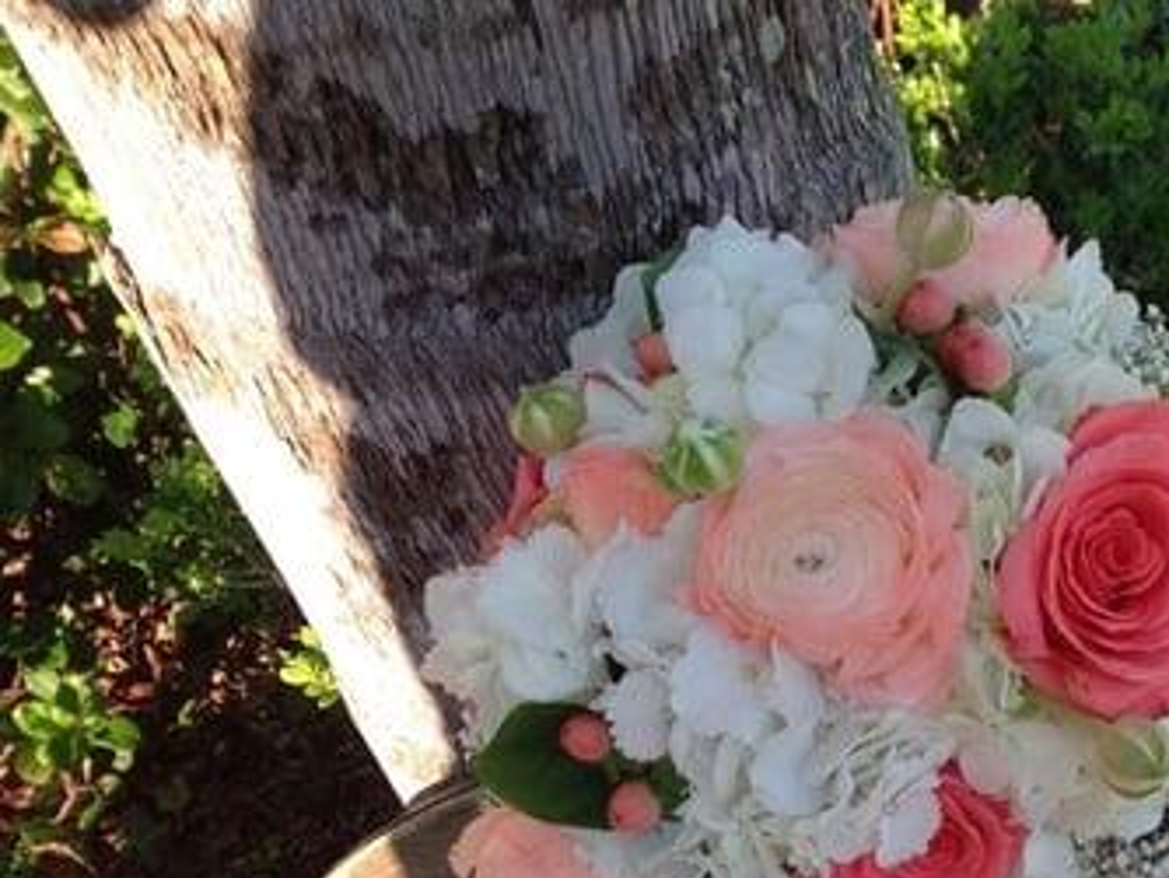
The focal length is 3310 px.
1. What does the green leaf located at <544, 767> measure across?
The span of the green leaf located at <544, 767> from edge to edge is 3.2 cm.
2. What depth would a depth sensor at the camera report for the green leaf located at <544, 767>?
The green leaf located at <544, 767> has a depth from the camera of 88.2 cm.
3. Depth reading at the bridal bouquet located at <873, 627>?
The bridal bouquet located at <873, 627> has a depth from the camera of 82.9 cm.
